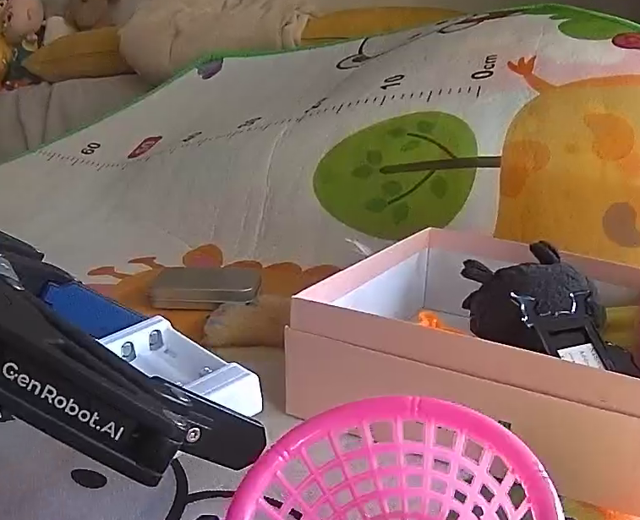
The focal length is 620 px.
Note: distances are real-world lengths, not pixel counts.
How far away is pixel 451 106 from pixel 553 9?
266mm

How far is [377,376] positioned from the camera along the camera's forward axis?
0.994 feet

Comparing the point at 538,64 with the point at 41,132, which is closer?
the point at 538,64

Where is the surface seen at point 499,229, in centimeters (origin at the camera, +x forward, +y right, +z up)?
(51.7, 14.9, 2.8)

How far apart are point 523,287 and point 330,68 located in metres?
0.589

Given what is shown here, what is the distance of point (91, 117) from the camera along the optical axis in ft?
4.555

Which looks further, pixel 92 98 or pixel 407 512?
pixel 92 98

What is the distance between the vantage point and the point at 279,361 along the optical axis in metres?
0.408

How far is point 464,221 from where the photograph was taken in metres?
0.533

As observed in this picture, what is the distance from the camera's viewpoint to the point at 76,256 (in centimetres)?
64.4

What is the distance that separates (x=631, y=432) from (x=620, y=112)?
36.2 cm

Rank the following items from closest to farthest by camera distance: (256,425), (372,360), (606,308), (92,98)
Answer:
(256,425) → (372,360) → (606,308) → (92,98)

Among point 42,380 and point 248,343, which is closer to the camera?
point 42,380

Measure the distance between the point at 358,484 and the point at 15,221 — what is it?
75.1 centimetres

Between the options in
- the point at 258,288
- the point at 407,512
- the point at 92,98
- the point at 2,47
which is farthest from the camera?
the point at 2,47

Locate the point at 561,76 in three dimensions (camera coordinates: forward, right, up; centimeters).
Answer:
(55.8, 22.4, 18.3)

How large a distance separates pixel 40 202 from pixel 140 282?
339 millimetres

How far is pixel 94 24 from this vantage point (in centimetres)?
153.6

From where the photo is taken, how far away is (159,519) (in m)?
0.253

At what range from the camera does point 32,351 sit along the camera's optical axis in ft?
0.447

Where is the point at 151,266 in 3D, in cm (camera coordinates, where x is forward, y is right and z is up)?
(60.9, -16.5, -0.3)

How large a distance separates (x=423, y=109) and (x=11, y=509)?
19.87 inches

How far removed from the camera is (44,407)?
138 mm
